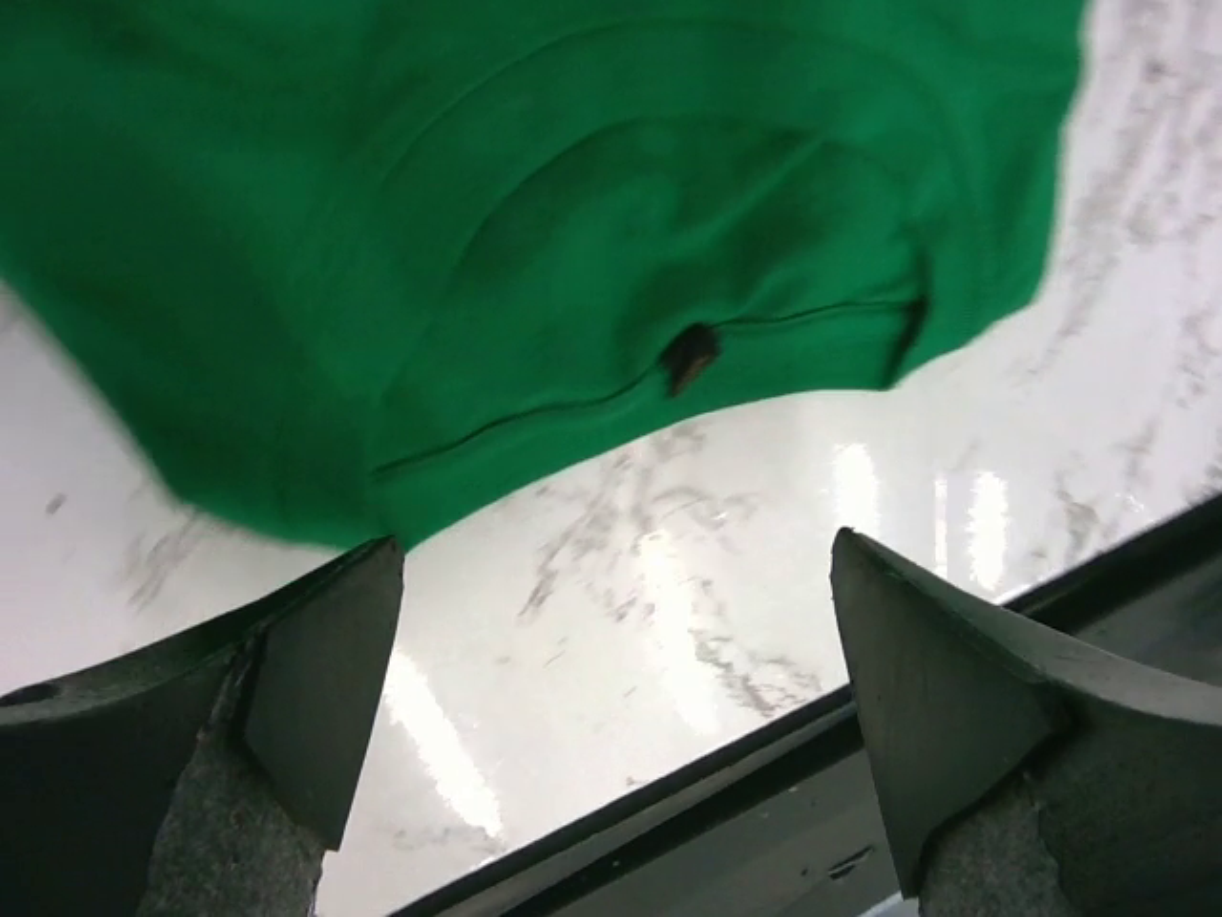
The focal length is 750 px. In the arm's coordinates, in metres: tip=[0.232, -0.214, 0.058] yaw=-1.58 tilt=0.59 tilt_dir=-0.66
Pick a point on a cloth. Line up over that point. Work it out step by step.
Cloth: at (375, 256)
Where the gripper would land: (550, 473)
Error right in the image ~ -0.036 m
Error up in the image ~ 0.057 m
Image right, in the arm's axes = (cos(yaw), sin(yaw)) = (cos(-1.58), sin(-1.58)) = (-0.009, -1.000)
Image up, in the arm's axes = (-sin(yaw), cos(yaw)) = (1.000, -0.009)
Move = error right * image right + error up * image up = -0.036 * (-0.009, -1.000) + 0.057 * (1.000, -0.009) = (0.057, 0.035) m
Goal = tip + move = (0.232, -0.214) + (0.057, 0.035) = (0.289, -0.179) m
Distance to move = sqrt(0.057**2 + 0.035**2) = 0.067 m
Lined up already (within 0.02 m)? 0.067 >= 0.02, so no
